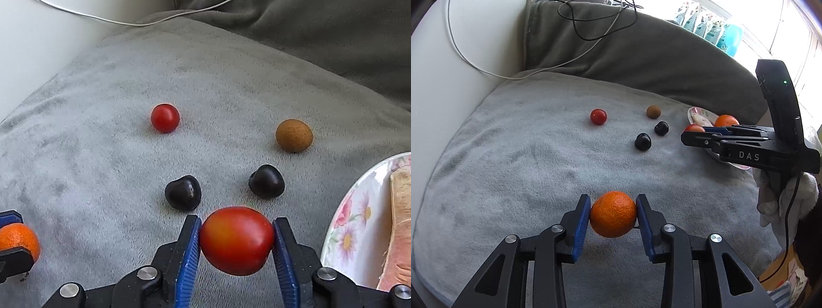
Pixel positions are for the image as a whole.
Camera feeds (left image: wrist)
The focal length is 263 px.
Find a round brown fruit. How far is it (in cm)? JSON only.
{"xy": [294, 135], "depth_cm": 18.8}
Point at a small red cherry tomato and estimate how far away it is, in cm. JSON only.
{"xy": [165, 118], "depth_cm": 21.5}
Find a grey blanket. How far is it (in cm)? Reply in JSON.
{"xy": [70, 128], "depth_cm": 23.3}
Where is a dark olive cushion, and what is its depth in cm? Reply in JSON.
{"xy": [380, 17], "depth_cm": 20.4}
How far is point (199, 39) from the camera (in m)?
0.306
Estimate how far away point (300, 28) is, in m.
0.281
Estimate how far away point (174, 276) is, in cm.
7.8
